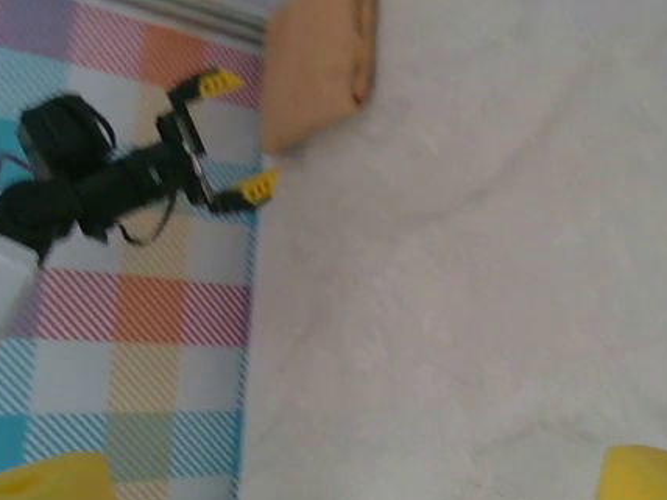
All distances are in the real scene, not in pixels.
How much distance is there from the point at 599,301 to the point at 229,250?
23.25 inches

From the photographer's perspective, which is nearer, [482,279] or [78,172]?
[482,279]

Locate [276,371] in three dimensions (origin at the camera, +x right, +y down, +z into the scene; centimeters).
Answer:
(-6.7, 14.5, 73.0)

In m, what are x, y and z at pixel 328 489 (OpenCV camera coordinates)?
(-0.005, 0.238, 0.604)

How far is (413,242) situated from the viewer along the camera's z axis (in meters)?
0.532

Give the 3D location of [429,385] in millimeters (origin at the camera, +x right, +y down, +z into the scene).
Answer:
(77, 109, 492)

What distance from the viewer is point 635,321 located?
347 mm

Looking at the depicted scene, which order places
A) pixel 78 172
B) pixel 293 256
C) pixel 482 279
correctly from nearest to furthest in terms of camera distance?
pixel 482 279 → pixel 78 172 → pixel 293 256

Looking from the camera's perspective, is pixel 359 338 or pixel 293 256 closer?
pixel 359 338

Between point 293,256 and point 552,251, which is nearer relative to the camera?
point 552,251

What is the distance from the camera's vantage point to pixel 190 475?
0.812m

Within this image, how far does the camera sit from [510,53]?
0.457m

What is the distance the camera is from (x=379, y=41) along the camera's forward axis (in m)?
0.616

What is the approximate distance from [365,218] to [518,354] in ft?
0.755

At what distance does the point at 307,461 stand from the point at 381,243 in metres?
0.250

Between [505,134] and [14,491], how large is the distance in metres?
0.425

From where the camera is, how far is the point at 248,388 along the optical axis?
79.6cm

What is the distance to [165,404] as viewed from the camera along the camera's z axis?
80.3 cm

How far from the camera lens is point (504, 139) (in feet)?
1.481

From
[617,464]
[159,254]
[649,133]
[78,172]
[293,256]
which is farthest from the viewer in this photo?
[159,254]

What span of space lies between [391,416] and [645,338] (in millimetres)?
247

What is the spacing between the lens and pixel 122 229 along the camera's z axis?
78.1cm

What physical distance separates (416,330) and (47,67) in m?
0.580
